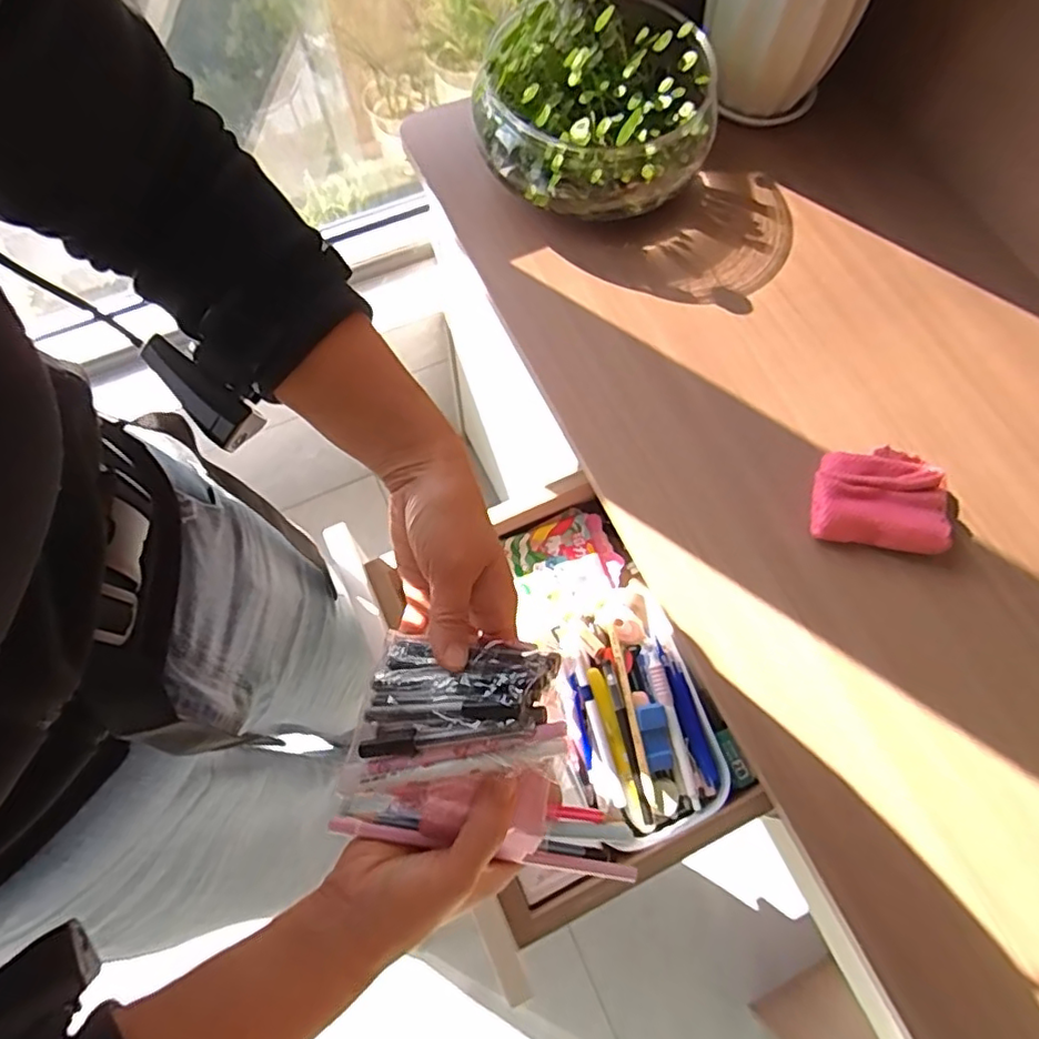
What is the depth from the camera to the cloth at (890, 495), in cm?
53.8
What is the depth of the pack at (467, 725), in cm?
32.5
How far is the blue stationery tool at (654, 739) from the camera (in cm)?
56.6
